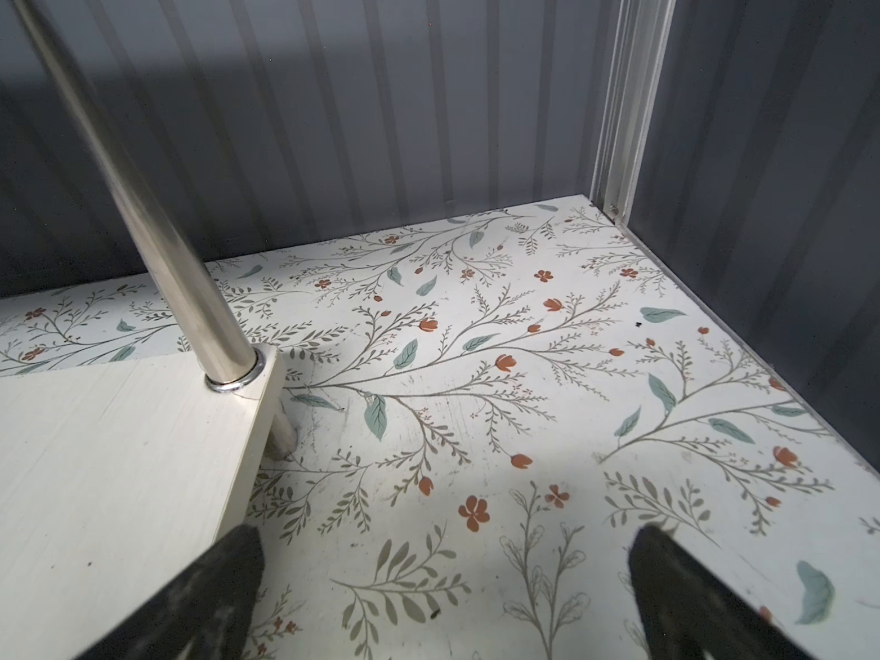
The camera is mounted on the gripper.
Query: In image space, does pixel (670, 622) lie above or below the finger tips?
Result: Below.
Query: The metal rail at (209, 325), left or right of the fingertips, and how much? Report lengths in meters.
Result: 0.11 m left.
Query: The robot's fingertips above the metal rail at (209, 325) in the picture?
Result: No.
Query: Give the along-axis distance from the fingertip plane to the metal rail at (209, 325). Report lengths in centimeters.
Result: 10 cm.
